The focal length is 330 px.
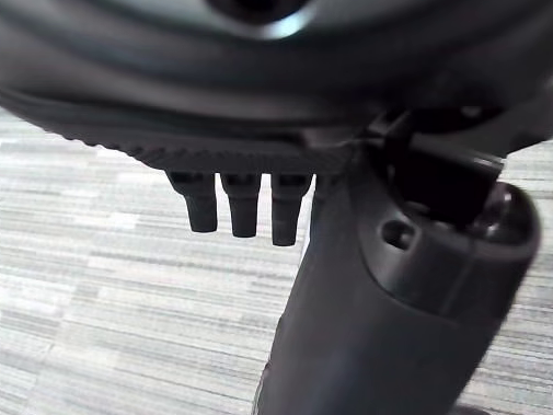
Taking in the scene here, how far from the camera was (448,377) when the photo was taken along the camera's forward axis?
0.061m

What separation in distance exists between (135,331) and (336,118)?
683mm

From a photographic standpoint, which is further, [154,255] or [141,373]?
[154,255]

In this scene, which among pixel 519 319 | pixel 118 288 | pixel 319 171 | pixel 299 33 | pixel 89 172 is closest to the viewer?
pixel 299 33

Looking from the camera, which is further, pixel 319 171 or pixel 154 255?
pixel 154 255

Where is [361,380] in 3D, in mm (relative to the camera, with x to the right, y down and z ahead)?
(18, 36, 64)

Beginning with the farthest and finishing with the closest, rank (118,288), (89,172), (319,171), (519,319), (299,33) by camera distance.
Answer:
(89,172)
(118,288)
(519,319)
(319,171)
(299,33)

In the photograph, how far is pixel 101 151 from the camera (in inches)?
35.26

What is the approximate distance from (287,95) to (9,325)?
90.9 centimetres

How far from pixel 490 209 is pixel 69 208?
0.941 m

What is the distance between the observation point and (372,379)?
0.063 meters

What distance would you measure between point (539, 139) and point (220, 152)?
60mm

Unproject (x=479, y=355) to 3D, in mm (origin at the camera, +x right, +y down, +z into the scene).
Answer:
(39, 28, 60)

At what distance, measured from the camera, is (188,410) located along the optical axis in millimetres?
526

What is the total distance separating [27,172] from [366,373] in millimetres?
1117

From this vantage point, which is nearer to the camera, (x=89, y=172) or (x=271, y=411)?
(x=271, y=411)

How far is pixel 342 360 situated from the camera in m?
0.065

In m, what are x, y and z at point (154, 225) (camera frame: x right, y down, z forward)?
(-0.270, 0.041, 0.737)

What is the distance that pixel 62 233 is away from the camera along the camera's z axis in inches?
31.11

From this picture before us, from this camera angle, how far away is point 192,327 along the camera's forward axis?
23.52 inches

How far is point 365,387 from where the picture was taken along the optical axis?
0.064m

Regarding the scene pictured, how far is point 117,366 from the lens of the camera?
594 millimetres

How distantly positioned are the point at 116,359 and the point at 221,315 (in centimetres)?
21.8
